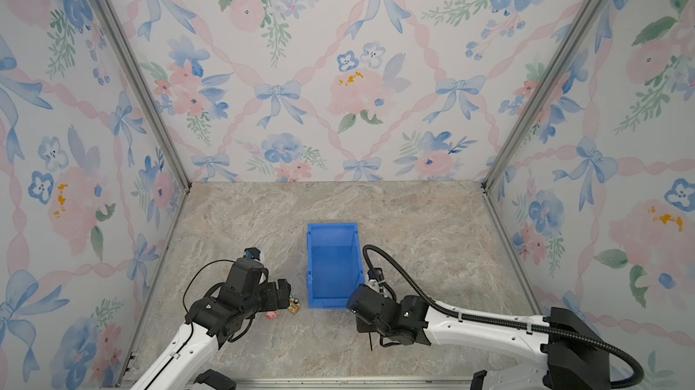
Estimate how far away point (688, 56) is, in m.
0.583
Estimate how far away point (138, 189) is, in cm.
95.8
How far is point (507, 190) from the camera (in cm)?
116.9
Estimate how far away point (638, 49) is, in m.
0.677
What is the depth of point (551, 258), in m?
0.928
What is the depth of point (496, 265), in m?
1.008
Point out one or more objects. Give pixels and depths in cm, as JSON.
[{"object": "blue plastic bin", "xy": [334, 251], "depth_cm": 103.1}, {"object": "small colourful cube toy", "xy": [294, 306], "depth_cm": 89.4}]
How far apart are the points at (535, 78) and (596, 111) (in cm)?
21.8
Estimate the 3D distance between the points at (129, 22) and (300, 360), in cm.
98.1
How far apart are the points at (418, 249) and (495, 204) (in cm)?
42.4
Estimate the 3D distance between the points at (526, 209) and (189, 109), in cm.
114.8
